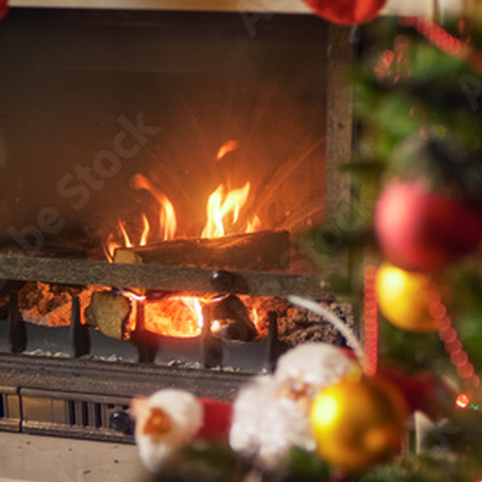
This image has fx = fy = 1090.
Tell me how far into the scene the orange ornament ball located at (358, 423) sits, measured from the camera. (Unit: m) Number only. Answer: 0.76
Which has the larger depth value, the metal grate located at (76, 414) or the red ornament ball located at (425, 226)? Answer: metal grate
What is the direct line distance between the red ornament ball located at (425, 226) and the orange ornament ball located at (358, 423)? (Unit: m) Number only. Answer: 0.15
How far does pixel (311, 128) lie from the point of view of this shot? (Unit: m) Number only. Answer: 1.20
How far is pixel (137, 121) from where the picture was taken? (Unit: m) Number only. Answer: 1.24
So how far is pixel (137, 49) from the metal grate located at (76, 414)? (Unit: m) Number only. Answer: 0.42
